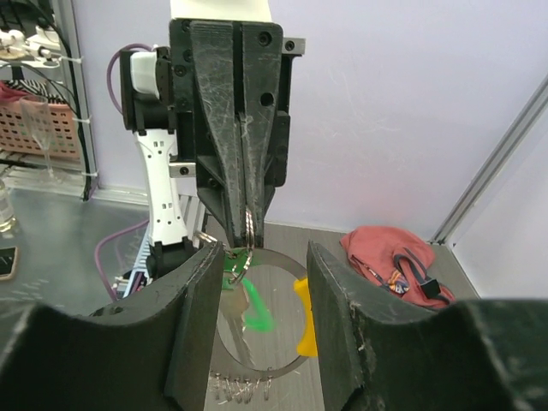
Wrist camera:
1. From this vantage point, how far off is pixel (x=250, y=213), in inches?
The depth is 6.3 in.
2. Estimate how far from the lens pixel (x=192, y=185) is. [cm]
Its depth is about 90.1 cm.
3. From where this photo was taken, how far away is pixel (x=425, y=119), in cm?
79.5 cm.
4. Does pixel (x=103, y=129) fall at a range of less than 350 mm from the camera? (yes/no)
no
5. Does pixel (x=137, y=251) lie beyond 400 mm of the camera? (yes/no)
yes
